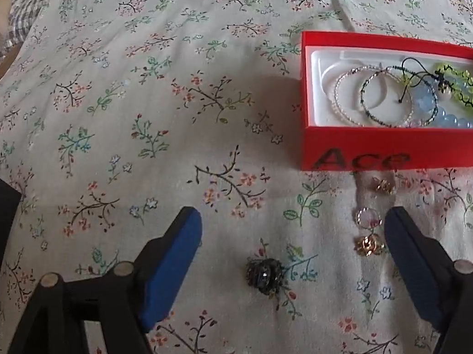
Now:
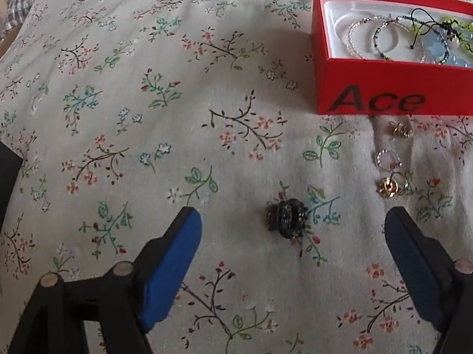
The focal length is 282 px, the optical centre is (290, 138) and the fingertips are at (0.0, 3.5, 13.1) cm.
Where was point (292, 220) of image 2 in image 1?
[270, 278]
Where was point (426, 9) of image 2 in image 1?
[418, 57]
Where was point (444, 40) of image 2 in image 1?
[434, 93]
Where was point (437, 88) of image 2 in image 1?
[422, 148]
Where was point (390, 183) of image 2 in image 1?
[368, 242]
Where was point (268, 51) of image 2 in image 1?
[254, 102]
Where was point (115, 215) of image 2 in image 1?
[107, 261]
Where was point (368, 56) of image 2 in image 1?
[352, 115]
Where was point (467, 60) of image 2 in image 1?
[457, 114]
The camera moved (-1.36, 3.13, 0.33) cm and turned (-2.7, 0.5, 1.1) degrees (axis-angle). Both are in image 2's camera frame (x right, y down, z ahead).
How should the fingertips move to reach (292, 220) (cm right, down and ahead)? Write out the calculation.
In image 1: (270, 278)
Lens distortion: too large to triangulate
Estimated depth ≈ 15.4 cm
Right of the camera = (x − centre x) × depth ÷ focal length = (292 − 290) × 15.4 ÷ 282 = 0.1 cm
Down from the camera = (y − centre y) × depth ÷ focal length = (220 − 138) × 15.4 ÷ 282 = 4.5 cm
Offset = (right, down, depth) − fingertips = (0.1, 4.5, 15.4) − (0.0, 3.5, 13.1) = (0.1, 1.0, 2.3) cm
Between the fingers? no
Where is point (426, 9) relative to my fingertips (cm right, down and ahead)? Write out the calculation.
In image 1: (418, 57)
Lens distortion: too large to triangulate
Estimated depth ≈ 20.9 cm
Right of the camera ≈ 12.0 cm
Down from the camera ≈ -11.4 cm
Offset = (right, down, depth) − fingertips = (12.0, -11.4, 20.9) − (0.0, 3.5, 13.1) = (12.0, -14.9, 7.8) cm
Between the fingers? no
